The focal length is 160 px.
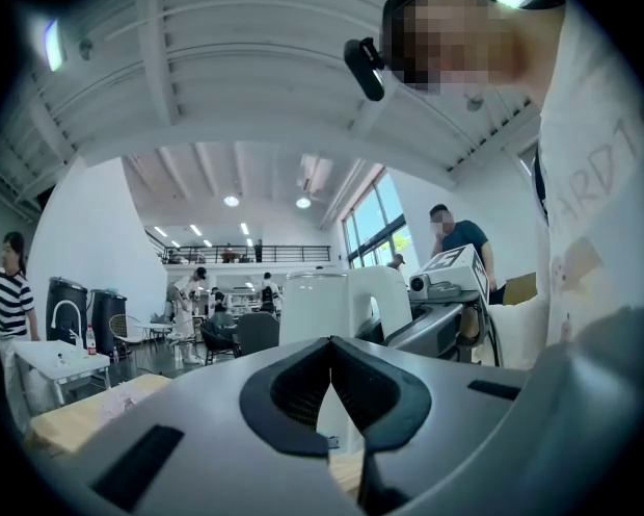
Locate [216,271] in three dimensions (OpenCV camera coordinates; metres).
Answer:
(-3.906, 0.487, 5.165)

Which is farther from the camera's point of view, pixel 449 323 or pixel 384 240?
pixel 384 240

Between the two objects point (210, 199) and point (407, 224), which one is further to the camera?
point (210, 199)

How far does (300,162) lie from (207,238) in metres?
4.953

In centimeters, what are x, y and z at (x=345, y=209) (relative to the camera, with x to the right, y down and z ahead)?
(96.7, -200.3, 627.8)

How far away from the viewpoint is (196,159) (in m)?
4.004

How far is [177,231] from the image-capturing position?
5468 millimetres

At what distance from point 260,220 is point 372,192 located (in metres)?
4.666

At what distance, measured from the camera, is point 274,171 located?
499.5 centimetres

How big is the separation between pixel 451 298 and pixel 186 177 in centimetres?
757.2

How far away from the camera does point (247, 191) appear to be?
596.5 cm

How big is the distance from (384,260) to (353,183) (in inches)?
113.65

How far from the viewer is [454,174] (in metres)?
2.047

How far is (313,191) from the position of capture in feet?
20.044

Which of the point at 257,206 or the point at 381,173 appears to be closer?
the point at 381,173

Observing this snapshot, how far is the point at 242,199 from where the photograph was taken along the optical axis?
6.239m

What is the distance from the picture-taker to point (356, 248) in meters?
6.135

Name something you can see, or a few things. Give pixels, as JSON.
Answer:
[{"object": "kettle", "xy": [315, 304]}]
